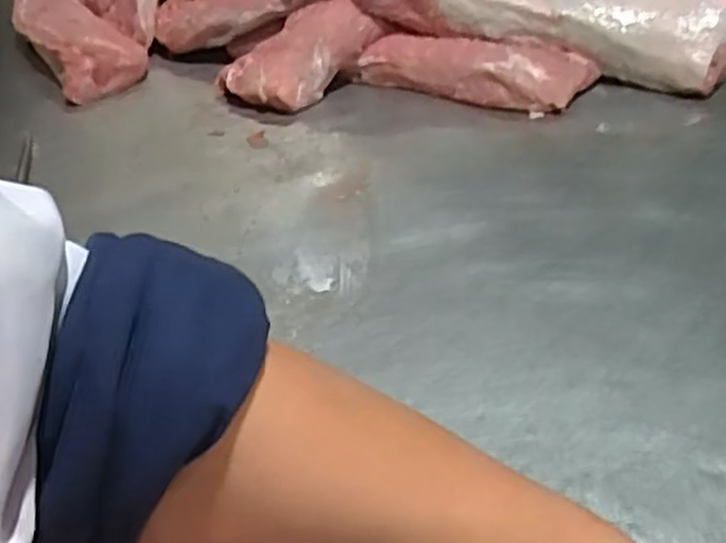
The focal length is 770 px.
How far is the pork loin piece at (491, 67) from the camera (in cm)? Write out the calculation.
Opposite edges: (362, 53), (590, 84)
True size ≈ 33.0 cm
Size in the image = sqrt((590 - 362)^2 + (84 - 53)^2) = 230 px
Depth = focal length * true size / size in the image = 770 * 33.0 / 230 = 110.5 cm
